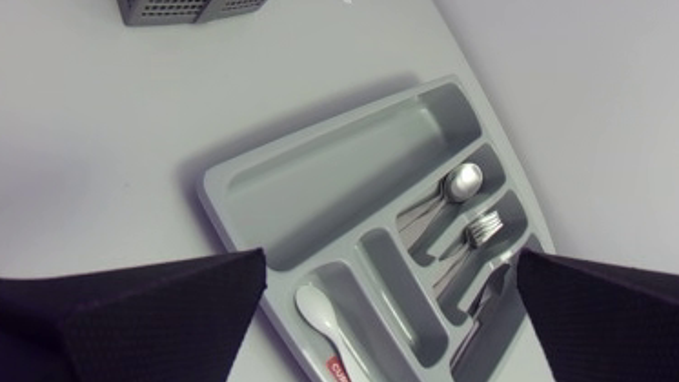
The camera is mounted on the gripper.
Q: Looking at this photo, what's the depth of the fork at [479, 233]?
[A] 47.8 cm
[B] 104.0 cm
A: [A]
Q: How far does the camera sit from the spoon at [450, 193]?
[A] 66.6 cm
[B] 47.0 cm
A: [B]
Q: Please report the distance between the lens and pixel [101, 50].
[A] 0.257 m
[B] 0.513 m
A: [A]
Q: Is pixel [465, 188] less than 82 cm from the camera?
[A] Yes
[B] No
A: [A]
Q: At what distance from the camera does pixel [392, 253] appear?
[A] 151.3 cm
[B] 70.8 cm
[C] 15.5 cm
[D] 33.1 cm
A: [D]
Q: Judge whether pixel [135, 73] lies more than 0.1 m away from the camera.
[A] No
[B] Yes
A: [B]
